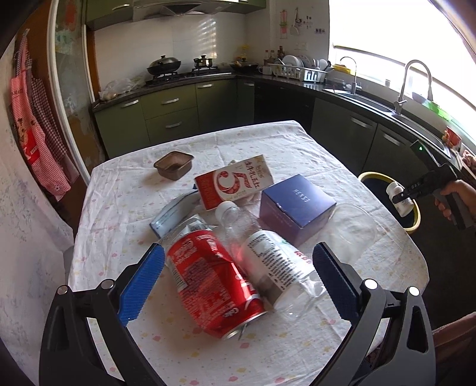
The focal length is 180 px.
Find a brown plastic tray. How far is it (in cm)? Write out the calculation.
Position in the image: (174, 165)
Endpoints: (160, 175), (190, 154)
Apparent size = sqrt((190 - 160)^2 + (175 - 154)^2) = 37 px
True size: about 7.5 cm
Distance = focal length * true size / apparent size = 180 * 7.5 / 37 = 36.5 cm
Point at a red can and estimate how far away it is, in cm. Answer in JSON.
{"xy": [220, 300], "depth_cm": 13.6}
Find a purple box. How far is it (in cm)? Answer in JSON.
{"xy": [296, 208], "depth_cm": 21.9}
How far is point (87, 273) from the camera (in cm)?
19.2
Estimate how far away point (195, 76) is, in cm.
132.1
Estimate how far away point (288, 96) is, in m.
1.02
